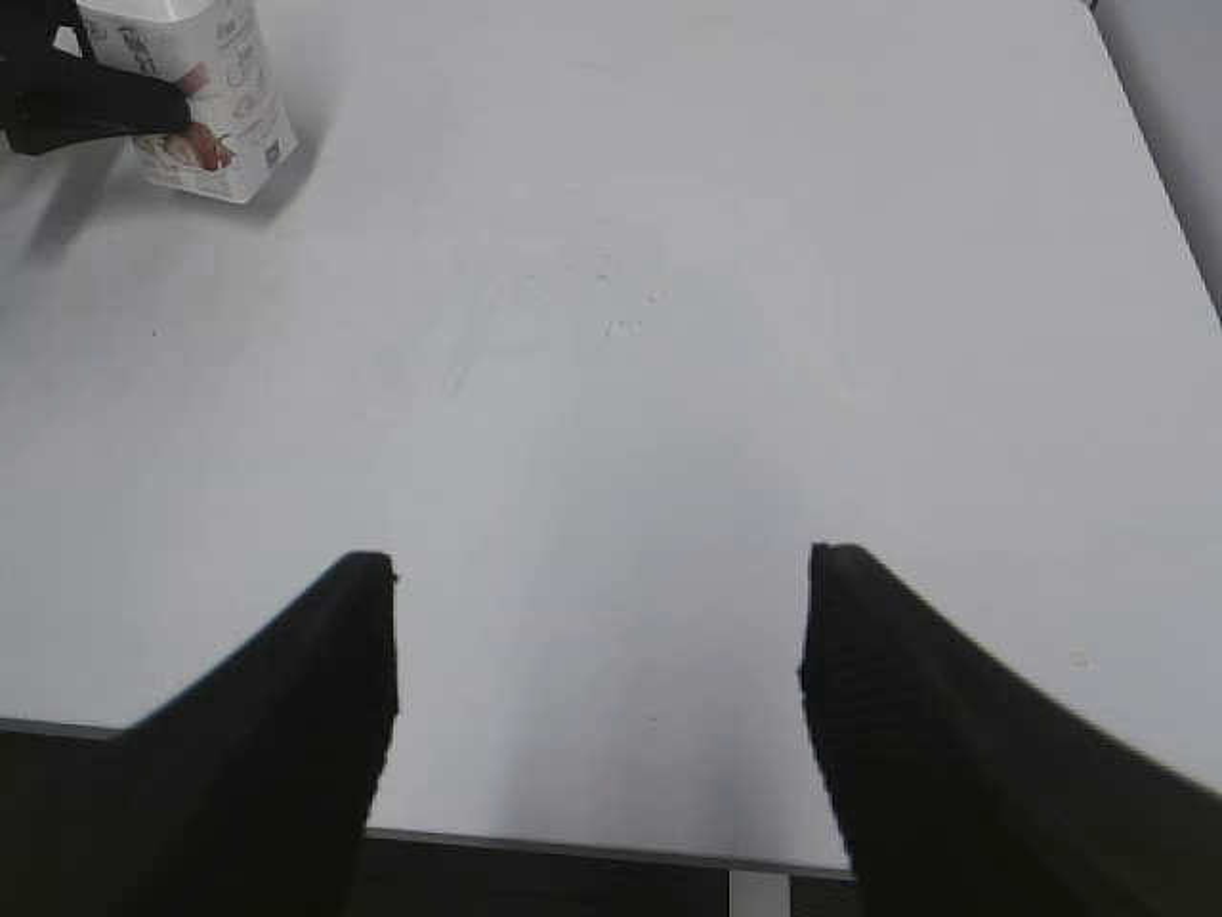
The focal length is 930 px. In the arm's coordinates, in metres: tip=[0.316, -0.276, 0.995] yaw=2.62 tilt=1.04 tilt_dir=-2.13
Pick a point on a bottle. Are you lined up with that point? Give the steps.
Bottle: pixel (203, 94)
Spot straight below the gripper: (548, 907)
Offset right in the picture ≈ -0.157 m
Offset up in the picture ≈ 0.304 m
Picture right, in the arm's axes = (cos(yaw), sin(yaw)) = (cos(2.62), sin(2.62)) = (-0.867, 0.498)
Picture up, in the arm's axes = (-sin(yaw), cos(yaw)) = (-0.498, -0.867)
Move = offset right × picture right + offset up × picture up = -0.157 × (-0.867, 0.498) + 0.304 × (-0.498, -0.867) = (-0.015, -0.342) m
Target = tip + move = (0.316, -0.276) + (-0.015, -0.342) = (0.301, -0.618) m
Length of the move = √((-0.015)² + (-0.342)²) = 0.342 m
Lined up (within 0.02 m)? 0.342 ≥ 0.02, so no
